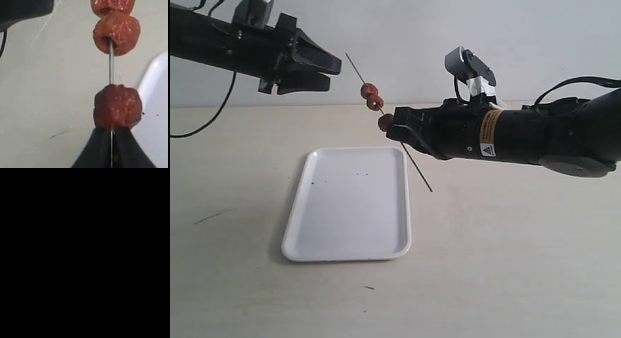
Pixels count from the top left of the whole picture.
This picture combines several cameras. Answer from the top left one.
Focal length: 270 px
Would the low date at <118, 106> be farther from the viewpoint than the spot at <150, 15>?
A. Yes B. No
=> B
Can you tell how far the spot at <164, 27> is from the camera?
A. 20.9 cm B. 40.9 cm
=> B
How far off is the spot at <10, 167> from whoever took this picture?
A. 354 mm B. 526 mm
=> B
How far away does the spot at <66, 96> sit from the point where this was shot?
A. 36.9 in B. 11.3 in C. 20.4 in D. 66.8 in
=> C
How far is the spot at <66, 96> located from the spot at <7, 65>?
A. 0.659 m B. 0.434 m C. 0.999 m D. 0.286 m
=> B
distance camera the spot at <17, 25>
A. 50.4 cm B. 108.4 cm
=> B
